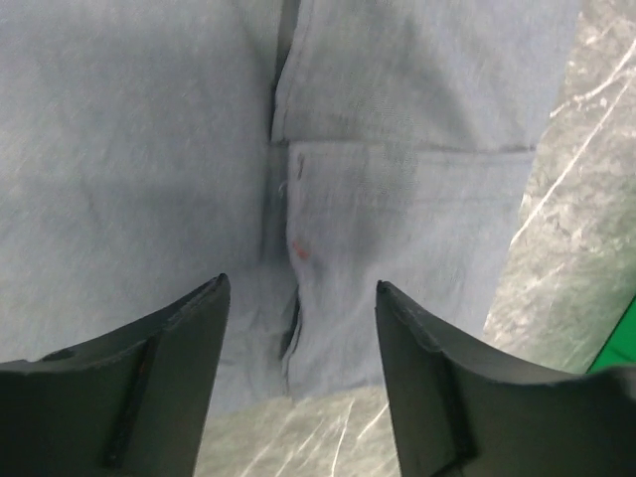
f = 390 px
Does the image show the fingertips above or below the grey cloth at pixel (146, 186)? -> Below
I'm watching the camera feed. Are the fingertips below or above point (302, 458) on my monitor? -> Above
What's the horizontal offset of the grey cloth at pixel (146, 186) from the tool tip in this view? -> Left 60 millimeters
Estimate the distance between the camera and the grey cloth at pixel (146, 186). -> 148 millimeters
